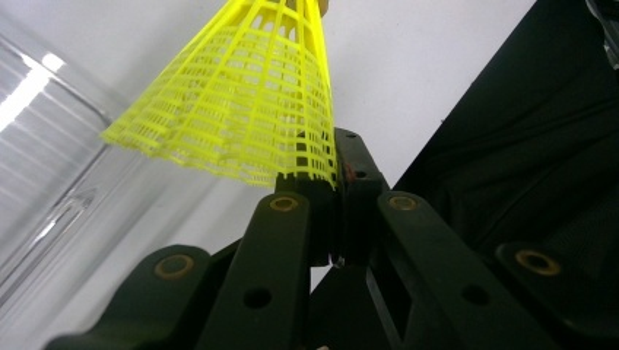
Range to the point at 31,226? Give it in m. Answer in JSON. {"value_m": 0.169}
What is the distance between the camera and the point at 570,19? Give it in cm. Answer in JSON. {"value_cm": 30.4}
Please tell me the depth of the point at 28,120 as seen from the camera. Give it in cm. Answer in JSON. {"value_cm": 16.3}
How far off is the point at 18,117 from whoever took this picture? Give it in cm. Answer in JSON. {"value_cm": 16.2}
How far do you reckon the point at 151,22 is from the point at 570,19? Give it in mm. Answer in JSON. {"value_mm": 369}
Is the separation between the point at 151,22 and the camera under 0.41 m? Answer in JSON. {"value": true}
